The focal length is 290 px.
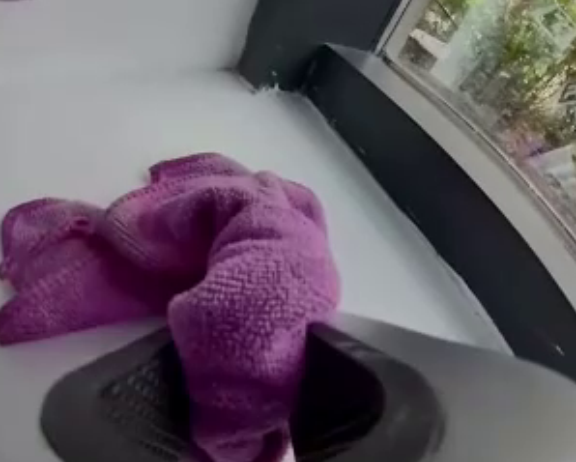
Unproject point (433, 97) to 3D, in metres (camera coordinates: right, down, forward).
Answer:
(0.132, -0.110, 0.228)

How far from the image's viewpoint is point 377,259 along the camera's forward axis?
17.4cm

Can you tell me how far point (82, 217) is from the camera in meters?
0.111

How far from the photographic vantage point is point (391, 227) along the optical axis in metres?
0.192

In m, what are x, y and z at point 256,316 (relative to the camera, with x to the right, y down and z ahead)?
(-0.007, 0.020, 0.070)

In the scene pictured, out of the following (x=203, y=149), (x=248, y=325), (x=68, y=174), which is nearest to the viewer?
(x=248, y=325)

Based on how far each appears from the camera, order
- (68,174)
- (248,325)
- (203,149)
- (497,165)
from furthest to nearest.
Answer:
(497,165)
(203,149)
(68,174)
(248,325)

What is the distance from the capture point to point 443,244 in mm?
188

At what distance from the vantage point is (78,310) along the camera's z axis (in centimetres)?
10.4

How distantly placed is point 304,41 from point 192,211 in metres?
0.173

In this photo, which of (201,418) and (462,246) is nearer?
(201,418)

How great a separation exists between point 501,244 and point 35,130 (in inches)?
11.07

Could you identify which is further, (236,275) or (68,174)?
(68,174)

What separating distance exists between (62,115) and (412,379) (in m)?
0.206

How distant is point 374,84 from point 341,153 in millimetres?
57

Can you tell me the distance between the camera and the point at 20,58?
0.124m

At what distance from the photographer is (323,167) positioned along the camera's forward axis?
0.654 feet

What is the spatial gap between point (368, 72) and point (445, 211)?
0.383 ft

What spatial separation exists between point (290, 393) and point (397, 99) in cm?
18.9

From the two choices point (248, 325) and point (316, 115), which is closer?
point (248, 325)

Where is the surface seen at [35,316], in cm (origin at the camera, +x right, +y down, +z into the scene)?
(-10.1, 4.1, 9.8)

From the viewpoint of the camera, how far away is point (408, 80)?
9.25 inches

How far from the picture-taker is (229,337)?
6.9cm
